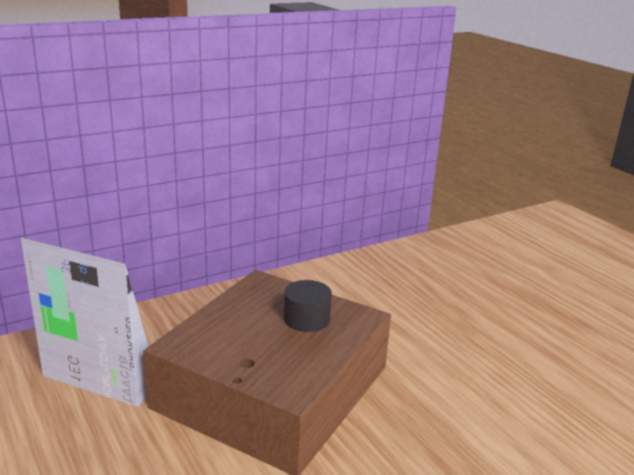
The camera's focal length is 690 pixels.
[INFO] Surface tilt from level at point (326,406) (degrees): 90 deg
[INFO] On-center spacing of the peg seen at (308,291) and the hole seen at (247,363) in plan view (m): 0.09 m
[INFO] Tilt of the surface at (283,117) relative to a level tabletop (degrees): 90 deg
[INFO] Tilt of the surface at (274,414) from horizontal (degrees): 90 deg
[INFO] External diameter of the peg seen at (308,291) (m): 0.04 m
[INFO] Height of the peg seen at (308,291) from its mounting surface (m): 0.03 m
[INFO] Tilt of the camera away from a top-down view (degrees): 64 deg
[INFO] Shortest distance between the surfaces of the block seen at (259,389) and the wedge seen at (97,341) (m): 0.01 m
